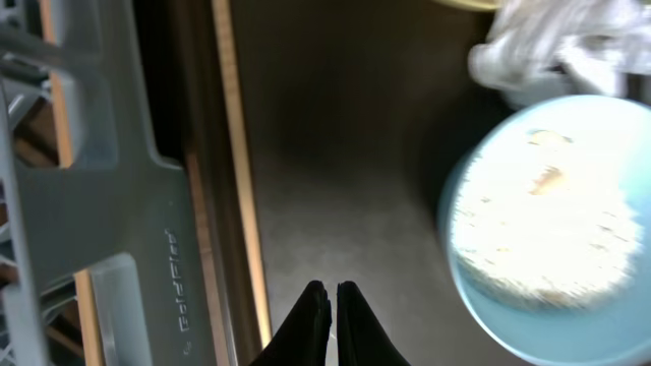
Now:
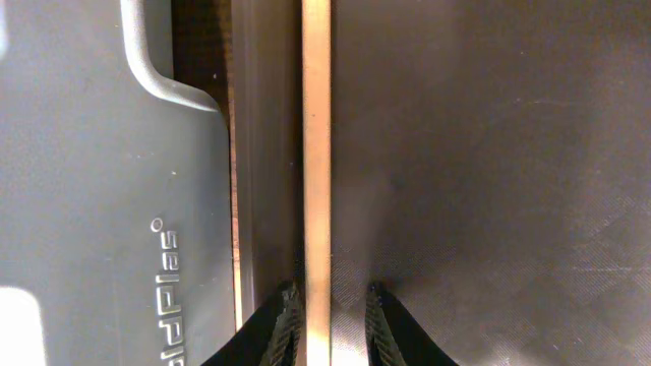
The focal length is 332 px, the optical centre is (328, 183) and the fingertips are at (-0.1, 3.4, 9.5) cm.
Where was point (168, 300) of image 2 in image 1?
[176, 270]
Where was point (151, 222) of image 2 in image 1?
[164, 229]
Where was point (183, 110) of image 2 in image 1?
[170, 170]
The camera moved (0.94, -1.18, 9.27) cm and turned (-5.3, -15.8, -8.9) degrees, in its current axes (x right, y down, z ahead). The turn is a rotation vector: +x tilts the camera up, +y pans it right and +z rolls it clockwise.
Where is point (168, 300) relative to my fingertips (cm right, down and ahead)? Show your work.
Same point in image 1: (176, 270)
Lens distortion: small
Corrected for the turn = (176, 270) rotated by (5.3, 15.8, 8.9) degrees = (270, 217)
Parallax in x = 270 - 168 = 102 px
Pixels from centre = 270 - 328 = -58 px
Depth = (focal length * move right - pixels from centre * move ahead) / parallax = (332 * 0.94 - (-58) * 9.27) / 102 = (312.08 - (-537.66)) / 102 = 849.74 / 102 = 8.3 cm
Right of the camera = (x - centre x) * depth / focal length = (168 - 328) * 8.3 / 332 = -4.0 cm
Down from the camera = (y - centre y) * depth / focal length = (300 - 183) * 8.3 / 332 = 2.9 cm
From the fingertips = (right, down, depth) - fingertips = (-4.0, 2.9, 8.3) - (-0.1, 3.4, 9.5) = (-3.9, -0.5, -1.2) cm
Between the fingers? maybe
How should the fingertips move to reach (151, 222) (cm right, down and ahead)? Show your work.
Same point in image 1: (164, 229)
Lens distortion: small
Corrected for the turn = (164, 229) rotated by (5.3, 15.8, 8.9) degrees = (265, 179)
Parallax in x = 265 - 151 = 114 px
Pixels from centre = 265 - 328 = -63 px
Depth = (focal length * move right - pixels from centre * move ahead) / parallax = (332 * 0.94 - (-63) * 9.27) / 114 = (312.08 - (-584.01)) / 114 = 896.09 / 114 = 7.9 cm
Right of the camera = (x - centre x) * depth / focal length = (151 - 328) * 7.9 / 332 = -4.2 cm
Down from the camera = (y - centre y) * depth / focal length = (222 - 183) * 7.9 / 332 = 0.9 cm
From the fingertips = (right, down, depth) - fingertips = (-4.2, 0.9, 7.9) - (-0.1, 3.4, 9.5) = (-4.1, -2.5, -1.6) cm
Between the fingers? no
